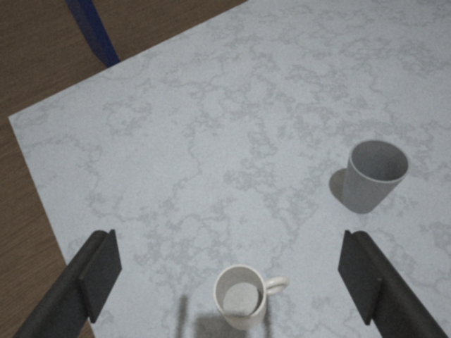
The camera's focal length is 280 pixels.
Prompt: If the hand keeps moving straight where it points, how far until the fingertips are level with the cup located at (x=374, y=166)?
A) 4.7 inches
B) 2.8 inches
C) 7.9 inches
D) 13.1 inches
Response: D

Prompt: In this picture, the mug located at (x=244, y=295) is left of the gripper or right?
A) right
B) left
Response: A

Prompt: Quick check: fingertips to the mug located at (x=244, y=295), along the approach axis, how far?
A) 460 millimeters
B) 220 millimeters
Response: B

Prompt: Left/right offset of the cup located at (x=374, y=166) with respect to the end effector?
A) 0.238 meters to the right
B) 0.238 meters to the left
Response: A

